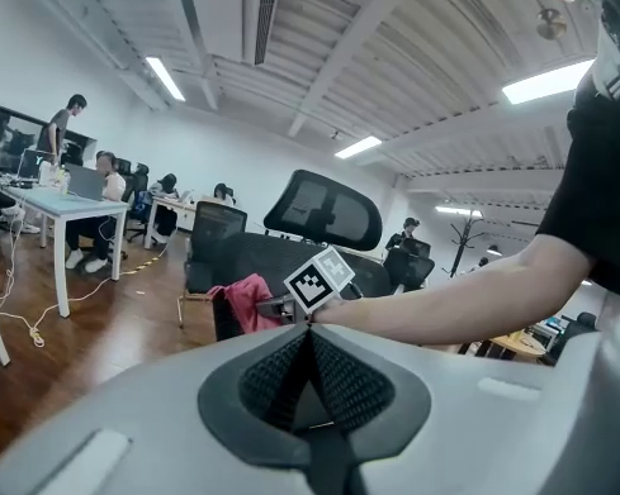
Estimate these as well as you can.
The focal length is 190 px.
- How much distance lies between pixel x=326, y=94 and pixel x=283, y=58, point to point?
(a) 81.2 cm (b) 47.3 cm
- a
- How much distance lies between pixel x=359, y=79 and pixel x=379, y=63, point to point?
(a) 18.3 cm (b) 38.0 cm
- b
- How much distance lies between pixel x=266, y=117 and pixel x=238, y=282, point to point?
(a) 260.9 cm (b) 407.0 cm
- b
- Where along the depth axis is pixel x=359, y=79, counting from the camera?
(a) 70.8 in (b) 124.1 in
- a
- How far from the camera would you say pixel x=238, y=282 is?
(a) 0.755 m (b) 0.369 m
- b
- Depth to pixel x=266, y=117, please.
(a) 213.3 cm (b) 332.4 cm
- b
